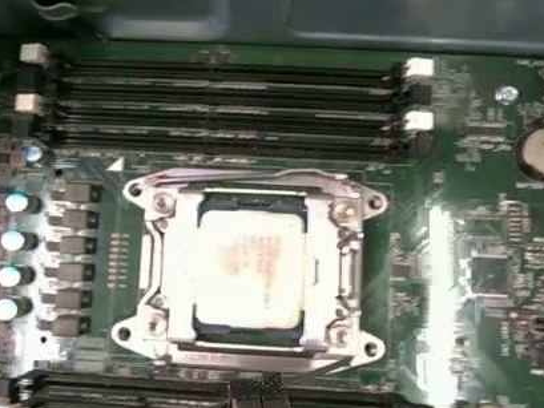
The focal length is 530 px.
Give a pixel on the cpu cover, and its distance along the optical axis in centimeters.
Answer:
(350,257), 20.3 centimeters

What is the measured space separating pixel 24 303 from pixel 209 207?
0.266ft

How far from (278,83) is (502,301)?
12.1 centimetres

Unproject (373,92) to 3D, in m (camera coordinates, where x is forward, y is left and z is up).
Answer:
(0.214, -0.040, 0.045)

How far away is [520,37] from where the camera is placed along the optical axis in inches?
8.22

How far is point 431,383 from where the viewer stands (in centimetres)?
20.4

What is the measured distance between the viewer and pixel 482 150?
0.708 ft

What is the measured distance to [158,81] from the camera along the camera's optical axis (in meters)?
0.211

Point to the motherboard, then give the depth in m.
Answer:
(496, 257), 0.211 m

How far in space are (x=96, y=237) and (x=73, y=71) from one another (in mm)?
68

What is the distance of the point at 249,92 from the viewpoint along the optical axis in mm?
210

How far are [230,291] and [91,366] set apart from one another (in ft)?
0.202

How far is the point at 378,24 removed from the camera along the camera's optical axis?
0.658 ft

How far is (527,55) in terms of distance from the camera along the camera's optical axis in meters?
0.221

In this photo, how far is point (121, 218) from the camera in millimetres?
205

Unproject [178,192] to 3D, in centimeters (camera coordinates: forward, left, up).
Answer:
(20.2, 3.6, 0.5)
